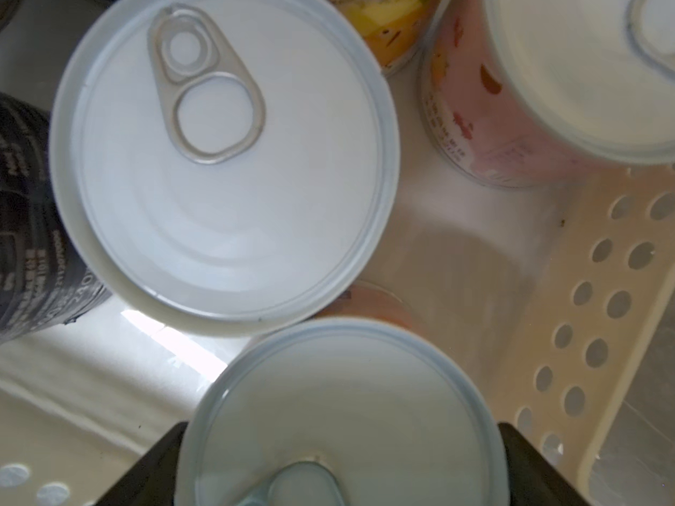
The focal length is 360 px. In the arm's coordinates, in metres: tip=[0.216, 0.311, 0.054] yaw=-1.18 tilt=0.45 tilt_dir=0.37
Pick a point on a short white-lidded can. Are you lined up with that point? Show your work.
Short white-lidded can: pixel (224, 122)
Spot straight below the gripper: (338, 442)
Offset right in the image ≈ -0.027 m
Offset up in the image ≈ 0.075 m
Image right, in the arm's axes = (cos(yaw), sin(yaw)) = (cos(-1.18), sin(-1.18)) = (0.381, -0.925)
Image up, in the arm's axes = (-sin(yaw), cos(yaw)) = (0.925, 0.381)
Move = offset right * image right + offset up * image up = -0.027 * (0.381, -0.925) + 0.075 * (0.925, 0.381) = (0.059, 0.054) m
Goal = tip + move = (0.216, 0.311) + (0.059, 0.054) = (0.275, 0.365) m
Length of the move = sqrt(0.059^2 + 0.054^2) = 0.080 m
Lined up (within 0.02 m)? 0.080 >= 0.02, so no
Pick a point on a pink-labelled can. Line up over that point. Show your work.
Pink-labelled can: pixel (622, 39)
Spot straight below the gripper: (338, 442)
Offset right in the image ≈ 0.064 m
Offset up in the image ≈ 0.093 m
Image right, in the arm's axes = (cos(yaw), sin(yaw)) = (cos(-1.18), sin(-1.18)) = (0.381, -0.925)
Image up, in the arm's axes = (-sin(yaw), cos(yaw)) = (0.925, 0.381)
Move = offset right * image right + offset up * image up = 0.064 * (0.381, -0.925) + 0.093 * (0.925, 0.381) = (0.110, -0.024) m
Goal = tip + move = (0.216, 0.311) + (0.110, -0.024) = (0.326, 0.287) m
Length of the move = sqrt(0.110^2 + (-0.024)^2) = 0.113 m
Lined up to begin with (within 0.02 m)? 0.113 >= 0.02, so no
